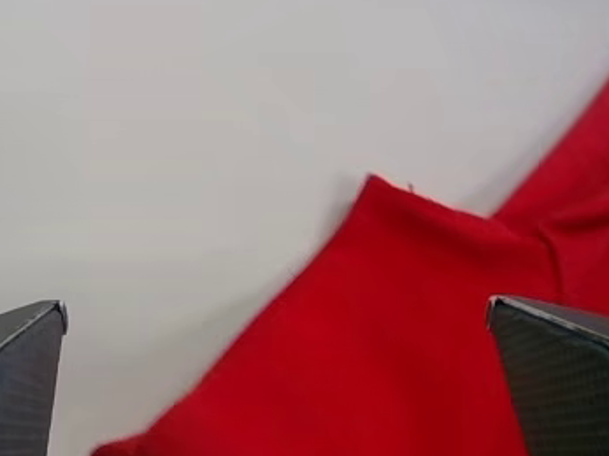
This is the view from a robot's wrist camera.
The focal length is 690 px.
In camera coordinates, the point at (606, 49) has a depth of 27cm.
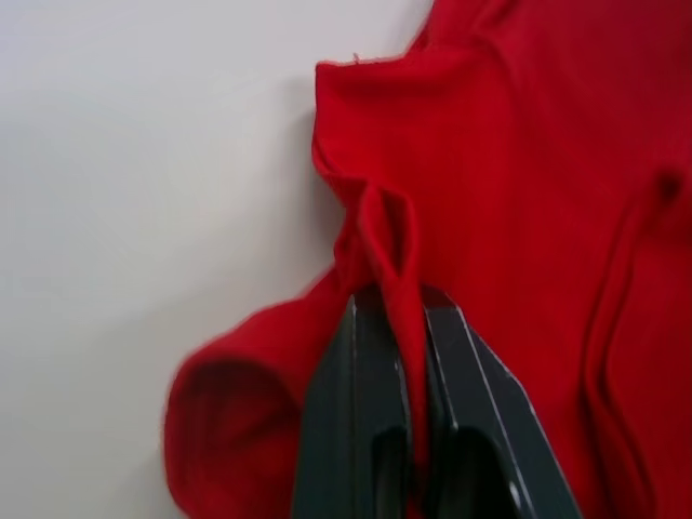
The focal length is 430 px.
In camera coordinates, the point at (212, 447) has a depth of 8cm.
